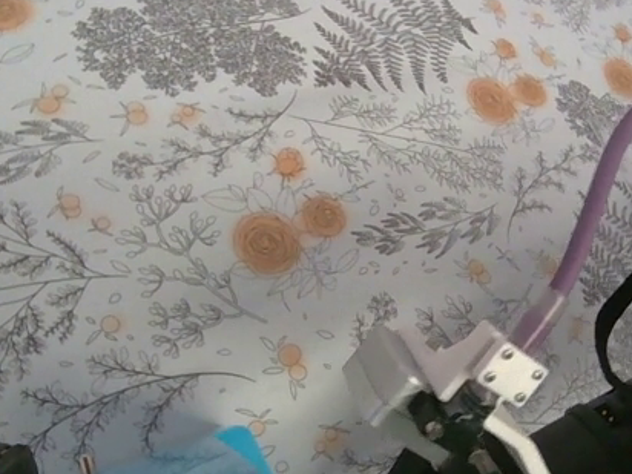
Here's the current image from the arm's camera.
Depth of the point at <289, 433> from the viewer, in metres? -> 0.341 m
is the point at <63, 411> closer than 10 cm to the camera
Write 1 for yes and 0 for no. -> 0
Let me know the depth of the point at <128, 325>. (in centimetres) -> 33.7 cm
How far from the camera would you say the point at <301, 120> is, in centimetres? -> 42.3 cm
